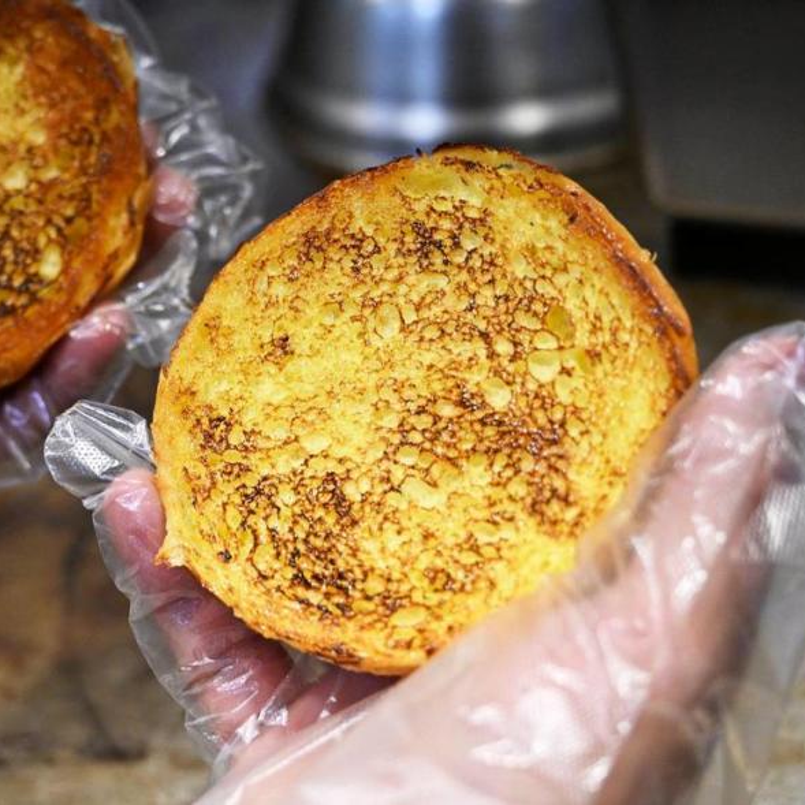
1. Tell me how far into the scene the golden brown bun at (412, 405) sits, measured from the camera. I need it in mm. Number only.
365
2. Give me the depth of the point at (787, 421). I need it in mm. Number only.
359
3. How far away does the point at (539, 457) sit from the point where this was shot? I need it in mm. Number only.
359
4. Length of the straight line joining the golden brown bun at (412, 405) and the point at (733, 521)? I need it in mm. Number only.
61
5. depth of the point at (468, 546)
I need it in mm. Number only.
360
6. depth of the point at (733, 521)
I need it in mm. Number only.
353
